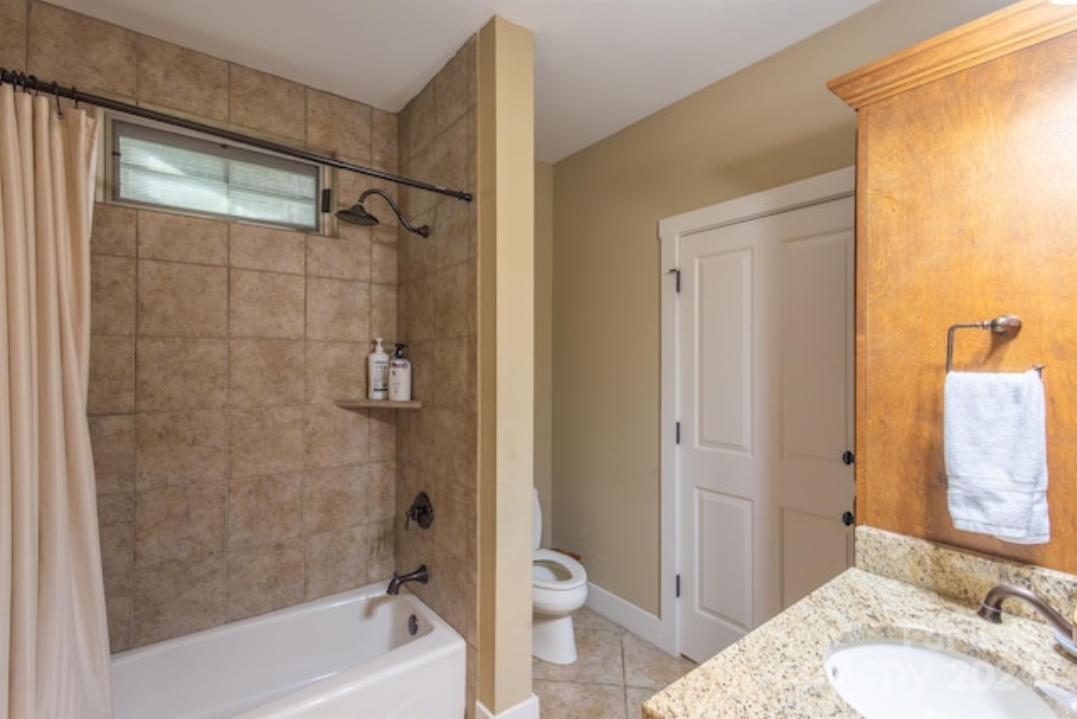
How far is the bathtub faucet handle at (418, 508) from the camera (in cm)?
207.6
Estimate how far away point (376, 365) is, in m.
2.186
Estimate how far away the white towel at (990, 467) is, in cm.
101.6
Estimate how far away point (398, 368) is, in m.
2.137
